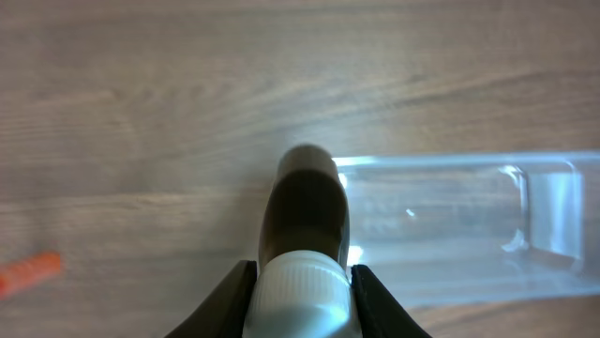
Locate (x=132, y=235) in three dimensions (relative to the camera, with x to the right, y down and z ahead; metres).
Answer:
(-0.193, 0.075, 0.347)

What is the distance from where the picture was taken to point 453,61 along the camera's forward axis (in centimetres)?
37.9

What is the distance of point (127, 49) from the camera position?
35.1cm

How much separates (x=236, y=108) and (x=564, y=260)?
45.4cm

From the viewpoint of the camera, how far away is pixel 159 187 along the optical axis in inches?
13.78

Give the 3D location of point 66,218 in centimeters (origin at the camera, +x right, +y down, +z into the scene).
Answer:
(-26.7, 5.5, 34.2)

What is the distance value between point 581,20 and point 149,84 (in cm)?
55.0

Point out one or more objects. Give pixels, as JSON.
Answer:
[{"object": "dark bottle", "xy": [305, 203]}]

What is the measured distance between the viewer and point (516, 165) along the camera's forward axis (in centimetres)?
38.2

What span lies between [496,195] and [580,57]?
0.699 ft

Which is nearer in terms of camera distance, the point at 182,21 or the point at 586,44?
the point at 182,21

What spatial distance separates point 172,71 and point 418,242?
35.8cm

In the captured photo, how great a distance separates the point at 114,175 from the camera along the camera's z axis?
347 mm

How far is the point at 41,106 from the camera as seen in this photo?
34.3 centimetres

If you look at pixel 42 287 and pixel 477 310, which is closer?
pixel 42 287

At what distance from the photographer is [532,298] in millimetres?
381

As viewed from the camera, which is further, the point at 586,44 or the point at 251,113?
the point at 586,44

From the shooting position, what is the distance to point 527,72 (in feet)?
1.266
